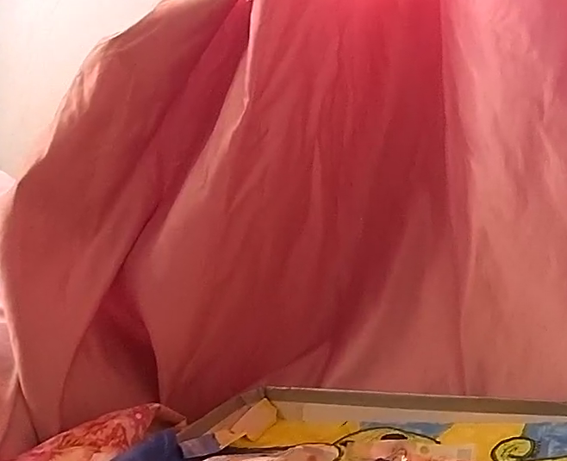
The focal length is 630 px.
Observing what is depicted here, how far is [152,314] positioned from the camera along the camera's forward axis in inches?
24.04

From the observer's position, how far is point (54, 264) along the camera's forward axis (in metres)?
0.584

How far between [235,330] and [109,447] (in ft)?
0.625

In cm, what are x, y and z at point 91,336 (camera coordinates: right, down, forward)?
(-19.2, 9.8, 60.7)

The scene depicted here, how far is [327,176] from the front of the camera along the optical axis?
70.2 cm

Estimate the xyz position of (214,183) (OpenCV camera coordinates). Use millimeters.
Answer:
(-65, -43, 591)

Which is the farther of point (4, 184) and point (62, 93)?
point (62, 93)

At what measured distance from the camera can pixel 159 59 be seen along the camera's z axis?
2.036ft

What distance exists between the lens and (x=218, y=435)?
56.2 centimetres

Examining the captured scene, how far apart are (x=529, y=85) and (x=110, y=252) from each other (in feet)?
1.380

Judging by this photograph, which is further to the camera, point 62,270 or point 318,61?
point 318,61

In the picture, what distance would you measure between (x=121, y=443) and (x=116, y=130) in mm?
291

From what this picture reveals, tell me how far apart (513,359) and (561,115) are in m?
0.221

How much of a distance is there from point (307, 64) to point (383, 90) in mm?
131

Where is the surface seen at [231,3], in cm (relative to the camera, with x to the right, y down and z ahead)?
(-6.4, -24.3, 66.0)

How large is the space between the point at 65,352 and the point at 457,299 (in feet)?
1.249

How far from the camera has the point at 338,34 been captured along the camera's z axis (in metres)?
0.669

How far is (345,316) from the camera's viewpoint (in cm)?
70.0

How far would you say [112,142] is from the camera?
2.000 feet

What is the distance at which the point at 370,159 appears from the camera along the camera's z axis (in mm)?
726

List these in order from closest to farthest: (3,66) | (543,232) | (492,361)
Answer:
(543,232) → (492,361) → (3,66)

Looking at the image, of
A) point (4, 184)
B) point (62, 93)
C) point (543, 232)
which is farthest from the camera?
point (62, 93)

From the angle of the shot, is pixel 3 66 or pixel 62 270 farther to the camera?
pixel 3 66
